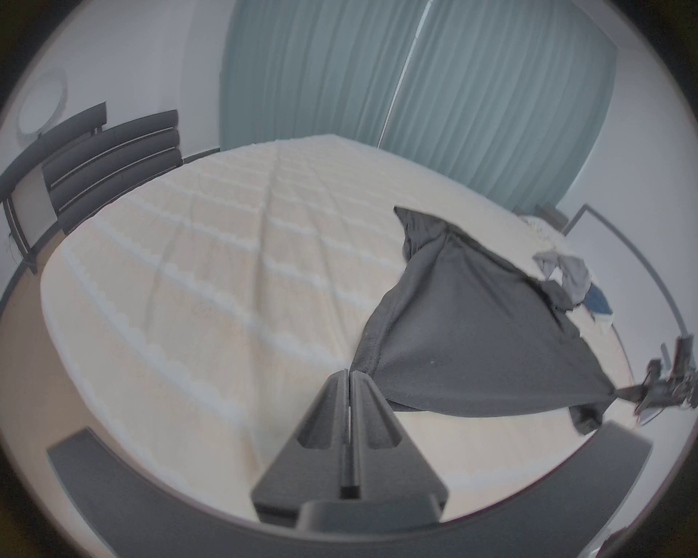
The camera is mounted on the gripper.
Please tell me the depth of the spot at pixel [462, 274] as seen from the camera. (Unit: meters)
Maybe 0.254 m.

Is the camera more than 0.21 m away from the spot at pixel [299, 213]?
yes

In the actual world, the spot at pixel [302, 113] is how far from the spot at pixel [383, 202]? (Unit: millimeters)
Estimated: 1495 mm.

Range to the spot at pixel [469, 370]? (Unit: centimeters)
About 15.1 cm.

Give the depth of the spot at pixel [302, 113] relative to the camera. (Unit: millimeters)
About 1203 mm.

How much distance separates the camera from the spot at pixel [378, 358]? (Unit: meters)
Roughly 0.146 m from the viewpoint.

